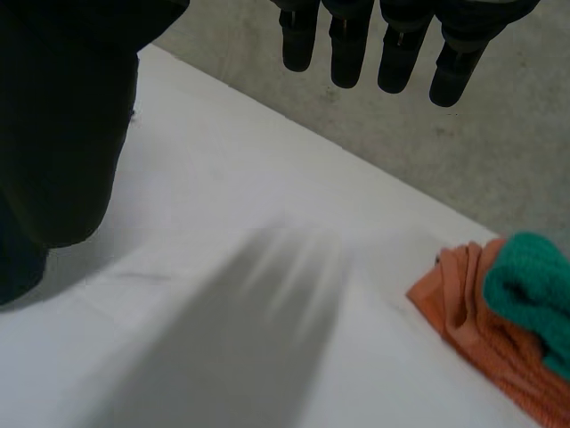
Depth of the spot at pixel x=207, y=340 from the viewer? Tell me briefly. Estimated at 0.207 m.
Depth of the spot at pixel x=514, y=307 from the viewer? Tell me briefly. Estimated at 0.249 m.
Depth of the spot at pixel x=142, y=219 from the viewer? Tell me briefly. Estimated at 0.268 m.
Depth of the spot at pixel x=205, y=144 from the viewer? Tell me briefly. Estimated at 0.421 m.
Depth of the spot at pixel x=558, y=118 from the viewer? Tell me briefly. Estimated at 0.543 m.
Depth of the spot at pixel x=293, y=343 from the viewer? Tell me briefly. Estimated at 0.232 m.
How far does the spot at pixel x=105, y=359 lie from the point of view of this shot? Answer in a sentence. I'd estimate 0.174 m.
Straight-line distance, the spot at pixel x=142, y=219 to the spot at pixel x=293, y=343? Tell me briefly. Roughly 0.144 m in a straight line.
